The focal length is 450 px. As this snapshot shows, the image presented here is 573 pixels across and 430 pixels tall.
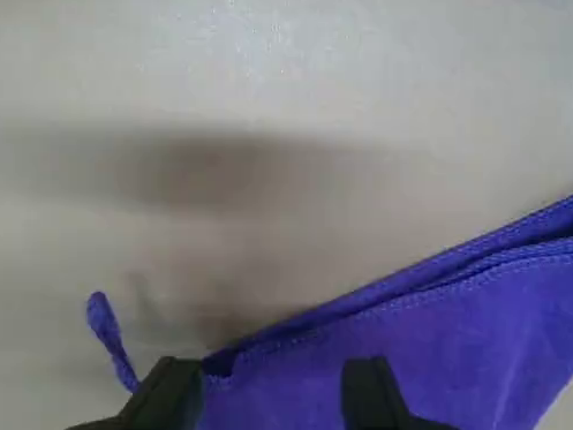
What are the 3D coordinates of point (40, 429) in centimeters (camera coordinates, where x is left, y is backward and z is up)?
(11.8, -21.4, -10.4)

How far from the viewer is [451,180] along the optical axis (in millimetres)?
200

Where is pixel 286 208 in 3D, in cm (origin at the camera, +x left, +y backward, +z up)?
(0.0, -19.8, 0.3)

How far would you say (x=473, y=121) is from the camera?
195mm

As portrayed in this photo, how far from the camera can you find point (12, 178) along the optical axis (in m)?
0.19

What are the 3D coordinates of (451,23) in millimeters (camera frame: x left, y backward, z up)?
(-69, -185, 80)

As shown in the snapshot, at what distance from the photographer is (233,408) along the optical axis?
0.661ft

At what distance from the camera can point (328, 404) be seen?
207mm

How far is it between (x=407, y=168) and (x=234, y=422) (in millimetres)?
140

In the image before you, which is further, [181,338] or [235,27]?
[181,338]

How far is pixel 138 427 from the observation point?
0.326 feet

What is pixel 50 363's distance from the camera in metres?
0.21

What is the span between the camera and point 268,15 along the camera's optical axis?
180 millimetres

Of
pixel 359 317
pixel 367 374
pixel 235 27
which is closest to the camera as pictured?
pixel 367 374

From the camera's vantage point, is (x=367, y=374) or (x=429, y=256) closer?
(x=367, y=374)

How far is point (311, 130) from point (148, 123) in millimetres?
68

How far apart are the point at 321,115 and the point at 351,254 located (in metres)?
0.06

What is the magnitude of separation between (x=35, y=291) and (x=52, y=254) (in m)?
0.02

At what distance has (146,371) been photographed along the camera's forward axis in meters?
0.21

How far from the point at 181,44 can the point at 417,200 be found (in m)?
0.12

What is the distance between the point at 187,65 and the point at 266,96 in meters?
0.03

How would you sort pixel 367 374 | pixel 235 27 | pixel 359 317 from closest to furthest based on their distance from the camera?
1. pixel 367 374
2. pixel 235 27
3. pixel 359 317

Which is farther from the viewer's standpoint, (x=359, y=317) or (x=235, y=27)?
(x=359, y=317)
